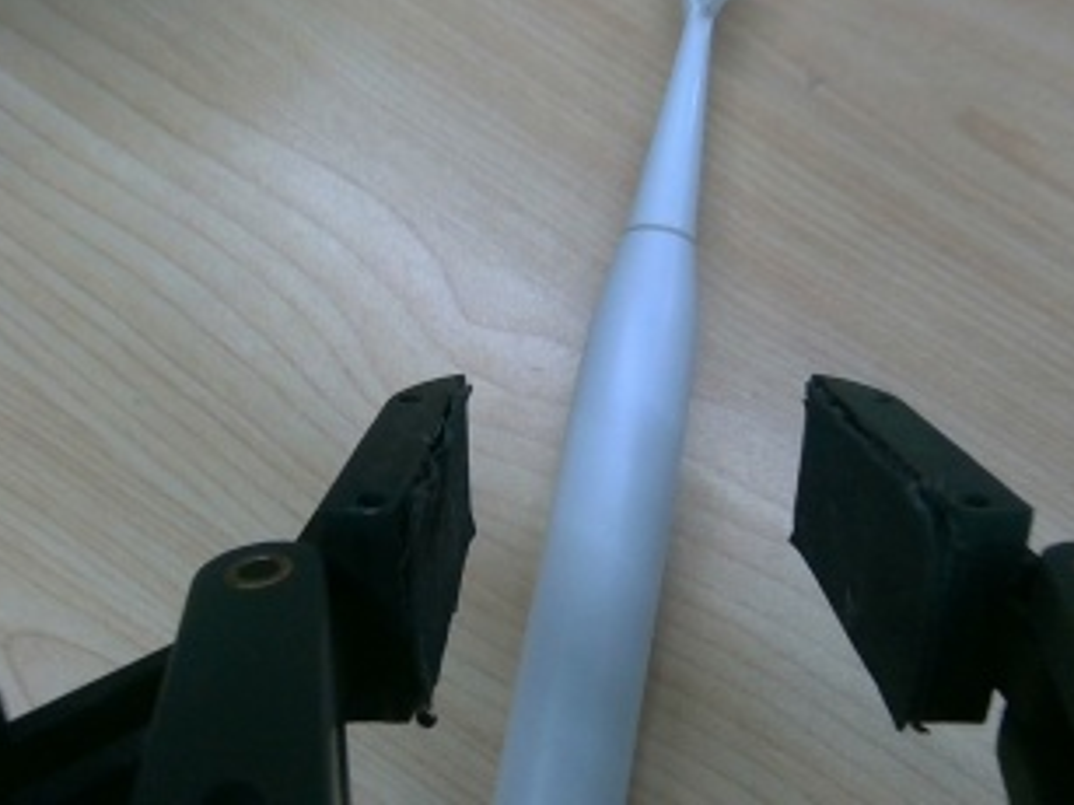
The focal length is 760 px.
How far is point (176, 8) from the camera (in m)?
0.202
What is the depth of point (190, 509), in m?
0.175
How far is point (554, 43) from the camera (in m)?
0.193
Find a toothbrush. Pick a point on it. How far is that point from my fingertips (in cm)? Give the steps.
Where the fingertips would meet: at (632, 428), depth ~ 11.2 cm
Toothbrush: at (585, 645), depth ~ 14.6 cm
Ahead = object depth - fingertip depth = 14.6 - 11.2 = 3.4 cm
Right of the fingertips ~ -0.6 cm
Down from the fingertips ~ 4.4 cm
Straight-line distance = sqrt(ahead**2 + right**2 + down**2) = sqrt(3.4**2 + (-0.6)**2 + 4.4**2) = 5.6 cm
